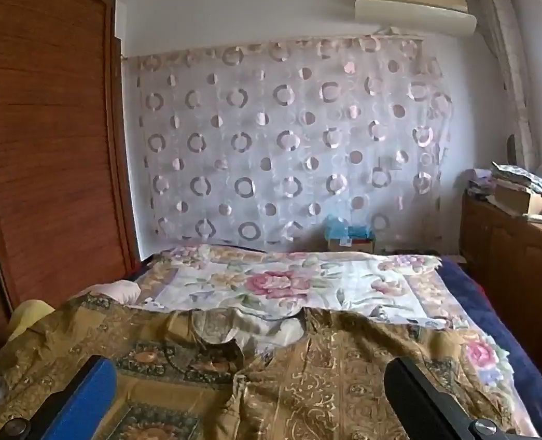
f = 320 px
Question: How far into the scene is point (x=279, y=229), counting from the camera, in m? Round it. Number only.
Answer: 2.17

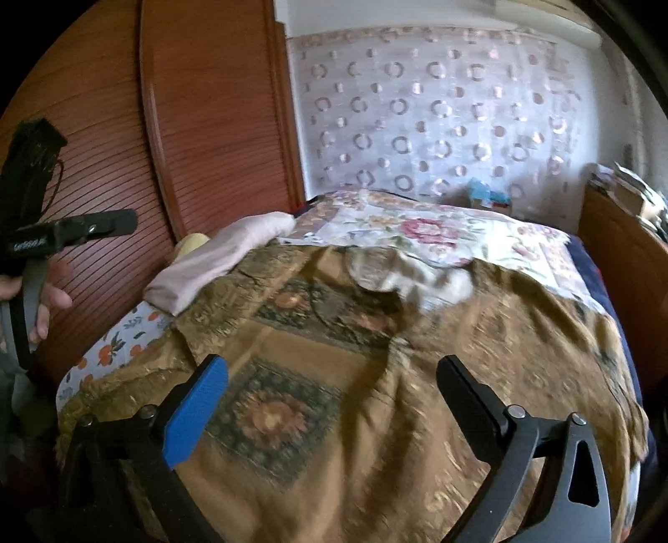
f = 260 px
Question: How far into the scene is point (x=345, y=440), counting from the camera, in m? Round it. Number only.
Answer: 0.16

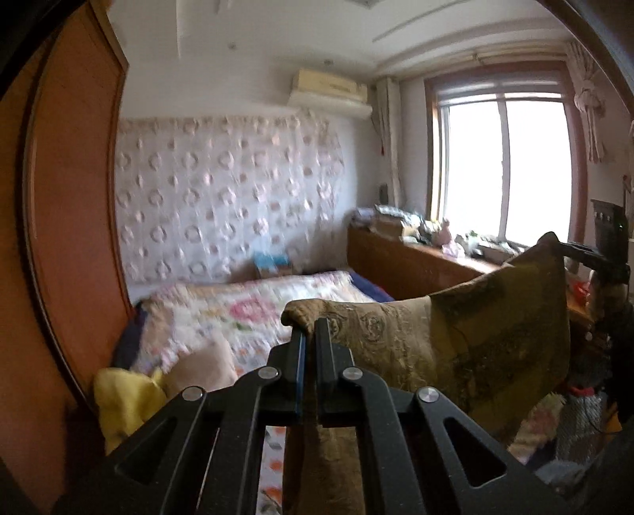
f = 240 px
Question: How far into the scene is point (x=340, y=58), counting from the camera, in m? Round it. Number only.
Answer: 1.67

